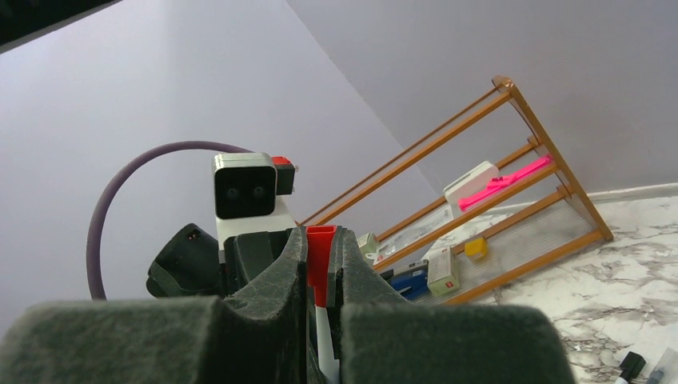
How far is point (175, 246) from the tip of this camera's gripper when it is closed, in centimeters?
18.7

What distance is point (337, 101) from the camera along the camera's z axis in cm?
94.9

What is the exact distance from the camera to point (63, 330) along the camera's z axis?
1.26 inches

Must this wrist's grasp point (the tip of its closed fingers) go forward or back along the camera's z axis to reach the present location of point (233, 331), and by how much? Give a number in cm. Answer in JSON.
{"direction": "back", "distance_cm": 11.1}

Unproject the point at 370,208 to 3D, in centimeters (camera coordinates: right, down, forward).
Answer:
(7.8, 3.8, 93.6)

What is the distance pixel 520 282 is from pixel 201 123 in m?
0.730

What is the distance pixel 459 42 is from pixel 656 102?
1.054 feet

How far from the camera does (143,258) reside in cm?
69.1

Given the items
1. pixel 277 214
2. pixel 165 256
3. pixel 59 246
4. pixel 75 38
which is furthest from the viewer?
pixel 75 38

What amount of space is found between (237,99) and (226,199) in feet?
2.224

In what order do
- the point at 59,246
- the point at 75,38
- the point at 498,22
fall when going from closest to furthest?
the point at 498,22, the point at 59,246, the point at 75,38

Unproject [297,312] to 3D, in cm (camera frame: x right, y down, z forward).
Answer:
(-0.8, 2.2, 6.6)

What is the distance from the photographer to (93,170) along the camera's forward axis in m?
0.717

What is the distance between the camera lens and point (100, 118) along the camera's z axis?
735 millimetres

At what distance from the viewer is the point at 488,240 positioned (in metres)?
0.718

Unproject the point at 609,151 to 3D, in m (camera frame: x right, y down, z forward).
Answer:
(0.469, -0.075, 0.600)

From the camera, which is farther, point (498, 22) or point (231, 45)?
point (231, 45)

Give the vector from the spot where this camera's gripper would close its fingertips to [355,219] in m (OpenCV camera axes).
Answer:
(0.043, 0.048, 0.761)

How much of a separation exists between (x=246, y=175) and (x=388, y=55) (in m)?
0.666

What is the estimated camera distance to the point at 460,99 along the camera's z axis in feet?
2.415

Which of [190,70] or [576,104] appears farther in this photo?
[190,70]

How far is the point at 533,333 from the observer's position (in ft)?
0.106

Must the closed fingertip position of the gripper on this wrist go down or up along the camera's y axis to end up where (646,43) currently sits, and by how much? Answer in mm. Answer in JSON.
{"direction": "up", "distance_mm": 226}

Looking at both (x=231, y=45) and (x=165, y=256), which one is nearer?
(x=165, y=256)

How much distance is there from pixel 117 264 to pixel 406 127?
2.383 ft

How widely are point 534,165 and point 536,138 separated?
0.216 ft

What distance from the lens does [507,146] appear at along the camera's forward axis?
73.4 centimetres
